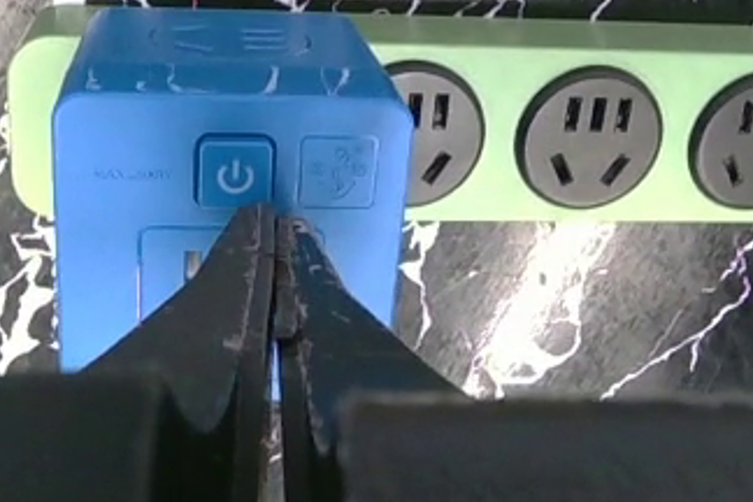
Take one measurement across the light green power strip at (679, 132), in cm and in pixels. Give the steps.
Real size ≈ 5.0 cm
Edge pixels: (676, 220), (683, 25)
Apparent size = √((683 − 676)² + (220 − 25)²) = 195 px
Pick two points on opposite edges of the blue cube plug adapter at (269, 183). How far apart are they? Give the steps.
Real size ≈ 5.8 cm
Edge pixels: (53, 190), (407, 180)
Apparent size = √((407 − 53)² + (190 − 180)²) = 354 px
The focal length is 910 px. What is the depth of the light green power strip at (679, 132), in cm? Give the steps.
Depth = focal length × real size / apparent size = 910 × 5.0 / 195 = 23.3 cm
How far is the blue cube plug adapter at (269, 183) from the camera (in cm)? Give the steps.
Depth = focal length × real size / apparent size = 910 × 5.8 / 354 = 14.9 cm
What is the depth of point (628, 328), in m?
0.28
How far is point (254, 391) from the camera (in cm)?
8.4
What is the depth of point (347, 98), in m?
0.15
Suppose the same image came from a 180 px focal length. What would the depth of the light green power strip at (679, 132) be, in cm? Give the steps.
Depth = focal length × real size / apparent size = 180 × 5.0 / 195 = 4.6 cm
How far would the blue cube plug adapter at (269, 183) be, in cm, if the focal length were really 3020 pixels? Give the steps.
Depth = focal length × real size / apparent size = 3020 × 5.8 / 354 = 49.5 cm
